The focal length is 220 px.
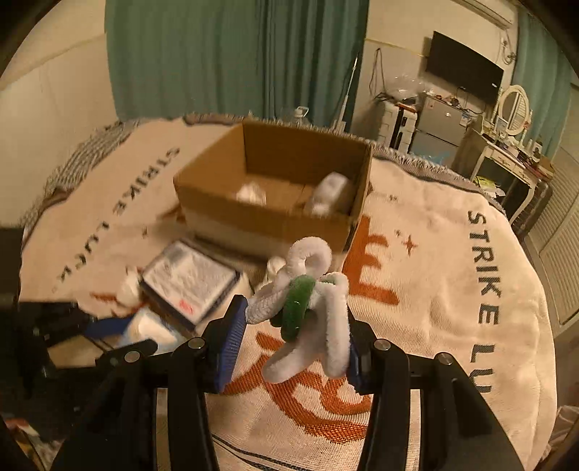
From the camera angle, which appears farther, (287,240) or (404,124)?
(404,124)

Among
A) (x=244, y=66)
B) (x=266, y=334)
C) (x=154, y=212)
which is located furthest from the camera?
(x=244, y=66)

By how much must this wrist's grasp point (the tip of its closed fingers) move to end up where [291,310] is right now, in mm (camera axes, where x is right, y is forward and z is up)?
(0, -31, 6)

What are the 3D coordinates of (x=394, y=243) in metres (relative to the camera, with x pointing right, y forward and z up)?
(0.165, 0.324, 0.000)

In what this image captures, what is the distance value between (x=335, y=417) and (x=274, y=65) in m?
2.342

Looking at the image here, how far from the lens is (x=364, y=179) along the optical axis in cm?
24.7

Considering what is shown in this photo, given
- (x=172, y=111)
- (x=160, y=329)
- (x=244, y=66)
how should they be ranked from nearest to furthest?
(x=160, y=329), (x=172, y=111), (x=244, y=66)

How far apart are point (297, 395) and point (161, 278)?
7.30 inches

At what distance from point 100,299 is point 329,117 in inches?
86.53

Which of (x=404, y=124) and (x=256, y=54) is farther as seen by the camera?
(x=256, y=54)

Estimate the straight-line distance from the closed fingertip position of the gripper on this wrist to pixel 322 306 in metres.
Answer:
0.036

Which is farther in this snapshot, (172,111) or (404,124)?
(404,124)

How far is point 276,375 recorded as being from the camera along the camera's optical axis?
0.088m

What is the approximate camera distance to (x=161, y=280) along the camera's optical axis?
21.1cm

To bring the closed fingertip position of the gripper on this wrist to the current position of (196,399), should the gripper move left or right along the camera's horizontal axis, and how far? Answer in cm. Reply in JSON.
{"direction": "left", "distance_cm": 2.8}

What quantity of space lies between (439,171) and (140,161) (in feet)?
2.541

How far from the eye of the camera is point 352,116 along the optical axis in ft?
5.777

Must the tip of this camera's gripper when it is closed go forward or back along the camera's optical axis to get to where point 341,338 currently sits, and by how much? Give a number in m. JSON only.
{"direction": "back", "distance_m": 0.050}

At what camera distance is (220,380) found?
2.55 inches

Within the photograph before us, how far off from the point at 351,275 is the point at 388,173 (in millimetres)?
277

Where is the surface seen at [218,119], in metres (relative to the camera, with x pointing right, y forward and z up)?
(-0.215, 0.575, 0.373)

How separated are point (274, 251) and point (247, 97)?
1952 mm

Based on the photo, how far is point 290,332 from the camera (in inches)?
3.91

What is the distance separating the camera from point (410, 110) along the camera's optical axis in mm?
1224

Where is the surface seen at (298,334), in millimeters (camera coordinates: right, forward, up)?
(4, 99, -43)

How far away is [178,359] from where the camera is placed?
0.065 m

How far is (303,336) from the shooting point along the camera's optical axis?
0.097 meters
